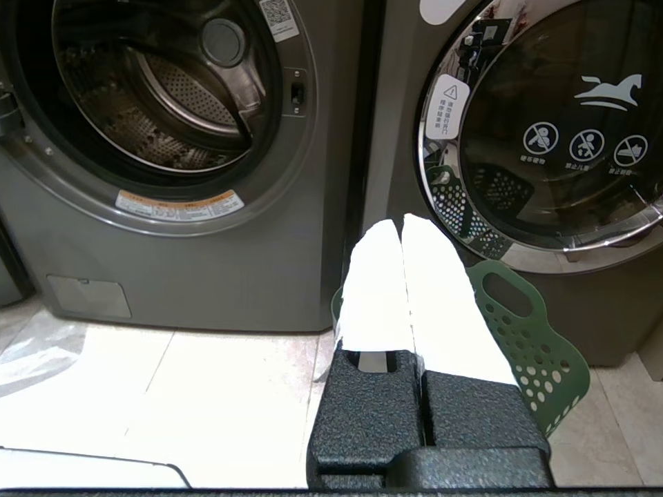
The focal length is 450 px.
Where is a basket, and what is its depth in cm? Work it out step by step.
Pixel: (540, 345)
Endpoints: (494, 261), (570, 409)
Size in pixels = √((570 - 494)² + (409 - 261)²) = 166 px
Real size ≈ 26.7 cm
Distance = focal length · real size / size in pixels = 450 · 26.7 / 166 = 72.4 cm
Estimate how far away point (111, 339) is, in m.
1.027
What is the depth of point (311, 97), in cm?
74.1
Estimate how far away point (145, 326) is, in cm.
106.0
